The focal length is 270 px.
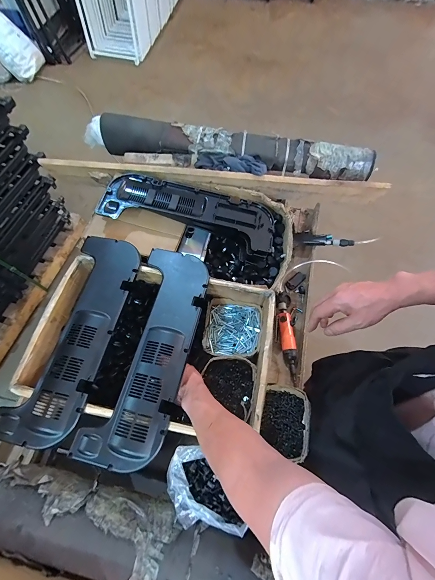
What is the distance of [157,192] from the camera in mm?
799

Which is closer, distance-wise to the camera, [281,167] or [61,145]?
[281,167]

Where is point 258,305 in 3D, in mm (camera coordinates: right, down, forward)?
(114, 44, 745)

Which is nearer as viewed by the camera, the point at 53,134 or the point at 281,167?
the point at 281,167

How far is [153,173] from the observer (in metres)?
0.85

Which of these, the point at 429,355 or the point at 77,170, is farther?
the point at 77,170

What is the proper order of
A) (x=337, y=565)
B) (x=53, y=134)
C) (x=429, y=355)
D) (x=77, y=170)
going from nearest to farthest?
1. (x=337, y=565)
2. (x=429, y=355)
3. (x=77, y=170)
4. (x=53, y=134)

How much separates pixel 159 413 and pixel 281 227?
622mm

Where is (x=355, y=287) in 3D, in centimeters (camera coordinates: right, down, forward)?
(24.5, -0.5, 48.2)

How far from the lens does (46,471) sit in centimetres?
50.9

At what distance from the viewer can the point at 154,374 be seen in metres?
0.56

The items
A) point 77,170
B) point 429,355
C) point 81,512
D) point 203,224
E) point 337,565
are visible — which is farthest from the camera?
point 77,170

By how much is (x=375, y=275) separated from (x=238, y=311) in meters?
0.51

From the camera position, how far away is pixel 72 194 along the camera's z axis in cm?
187.3

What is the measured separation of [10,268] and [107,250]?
88.5cm

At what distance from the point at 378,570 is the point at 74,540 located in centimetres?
47.7

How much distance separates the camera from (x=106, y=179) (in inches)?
34.77

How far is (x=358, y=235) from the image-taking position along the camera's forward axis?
1875mm

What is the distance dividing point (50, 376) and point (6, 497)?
0.682ft

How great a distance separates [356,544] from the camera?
0.22 metres

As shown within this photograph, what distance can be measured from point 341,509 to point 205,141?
948mm

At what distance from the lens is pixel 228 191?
87.3cm

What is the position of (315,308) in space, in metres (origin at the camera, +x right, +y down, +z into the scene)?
(0.186, 0.036, 0.516)
